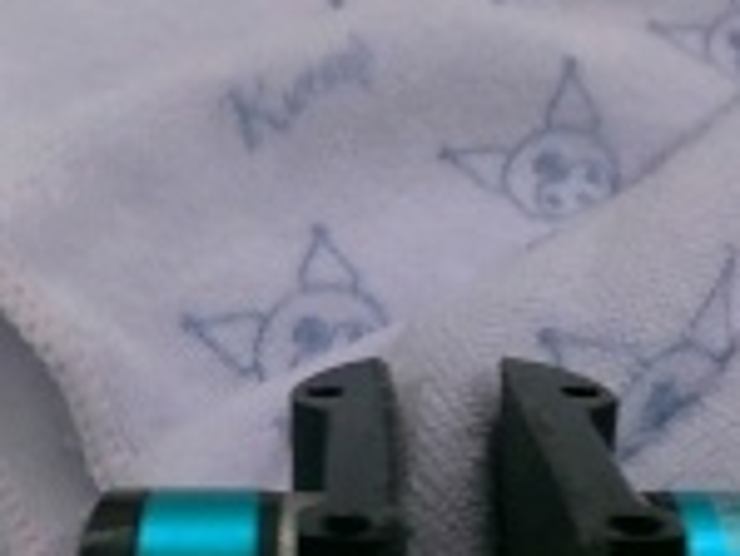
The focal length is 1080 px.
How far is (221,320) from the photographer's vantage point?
150mm

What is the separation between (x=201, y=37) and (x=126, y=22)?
0.01 metres

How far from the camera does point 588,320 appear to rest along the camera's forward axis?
13.2cm

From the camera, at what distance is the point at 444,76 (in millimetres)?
180

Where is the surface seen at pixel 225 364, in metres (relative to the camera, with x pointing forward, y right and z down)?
(0.145, -0.020, 0.012)

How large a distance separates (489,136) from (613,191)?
2.2 centimetres

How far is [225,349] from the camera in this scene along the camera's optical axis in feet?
0.48

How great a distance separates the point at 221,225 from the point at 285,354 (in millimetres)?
24

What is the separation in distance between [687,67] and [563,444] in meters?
0.12

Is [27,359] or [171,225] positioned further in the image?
[171,225]

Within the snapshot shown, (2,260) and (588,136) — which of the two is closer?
(2,260)

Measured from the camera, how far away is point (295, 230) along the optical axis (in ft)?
0.54

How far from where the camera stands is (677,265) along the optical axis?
14.0 centimetres

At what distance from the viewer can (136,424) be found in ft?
0.40

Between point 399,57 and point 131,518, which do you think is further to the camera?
point 399,57

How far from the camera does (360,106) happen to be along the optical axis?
0.570ft

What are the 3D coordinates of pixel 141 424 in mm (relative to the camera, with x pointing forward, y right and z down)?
(122, -26, 17)

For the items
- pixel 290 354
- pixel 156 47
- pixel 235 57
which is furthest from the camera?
pixel 156 47

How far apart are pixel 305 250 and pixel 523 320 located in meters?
0.04

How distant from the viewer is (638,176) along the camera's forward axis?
0.594 ft

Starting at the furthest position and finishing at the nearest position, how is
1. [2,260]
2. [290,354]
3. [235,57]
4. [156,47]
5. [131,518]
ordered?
1. [156,47]
2. [235,57]
3. [290,354]
4. [2,260]
5. [131,518]

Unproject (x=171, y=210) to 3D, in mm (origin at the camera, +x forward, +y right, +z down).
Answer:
(155, -28, -9)
